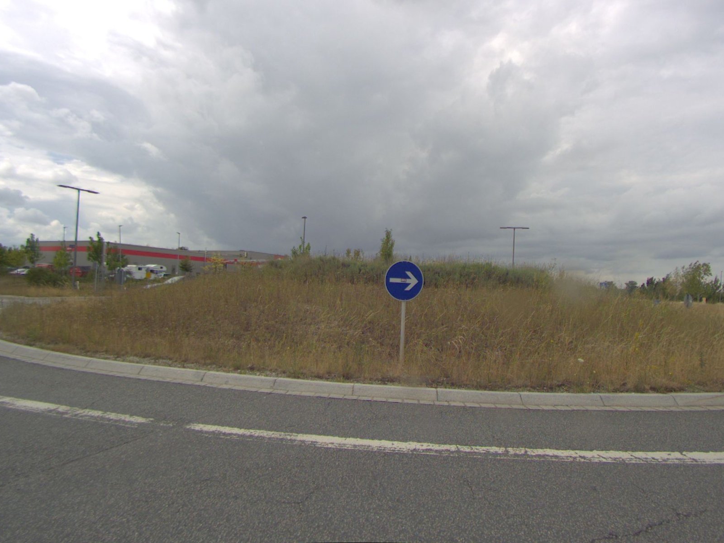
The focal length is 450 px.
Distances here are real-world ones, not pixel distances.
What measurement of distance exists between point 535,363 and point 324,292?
243 inches

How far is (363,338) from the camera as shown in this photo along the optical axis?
8488mm

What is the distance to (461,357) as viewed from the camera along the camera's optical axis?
6624 millimetres

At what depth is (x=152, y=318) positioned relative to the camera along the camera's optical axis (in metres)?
9.81

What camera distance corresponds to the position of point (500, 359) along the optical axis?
23.2 feet

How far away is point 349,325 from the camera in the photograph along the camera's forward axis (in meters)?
8.77

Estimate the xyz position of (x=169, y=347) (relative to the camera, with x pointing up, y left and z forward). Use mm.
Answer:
(-1170, 3088, 7111)

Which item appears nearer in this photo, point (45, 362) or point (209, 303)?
point (45, 362)

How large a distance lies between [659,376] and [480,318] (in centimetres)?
352

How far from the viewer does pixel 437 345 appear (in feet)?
26.0

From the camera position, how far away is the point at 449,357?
7.39 m

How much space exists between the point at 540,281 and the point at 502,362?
6644 millimetres

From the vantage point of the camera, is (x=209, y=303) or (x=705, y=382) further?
(x=209, y=303)

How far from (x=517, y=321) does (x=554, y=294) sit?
383cm

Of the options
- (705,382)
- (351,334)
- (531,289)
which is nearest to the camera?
(705,382)

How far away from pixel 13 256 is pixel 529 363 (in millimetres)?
71559

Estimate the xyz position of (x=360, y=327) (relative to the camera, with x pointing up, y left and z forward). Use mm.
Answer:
(-1062, 34, 8698)

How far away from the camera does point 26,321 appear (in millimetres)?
9256

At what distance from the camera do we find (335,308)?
9.77m

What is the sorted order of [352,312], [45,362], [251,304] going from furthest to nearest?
[251,304] → [352,312] → [45,362]

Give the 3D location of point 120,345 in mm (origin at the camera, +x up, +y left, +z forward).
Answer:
(-1224, 4139, 7617)

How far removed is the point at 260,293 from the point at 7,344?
5239 mm

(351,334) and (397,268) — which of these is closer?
(397,268)
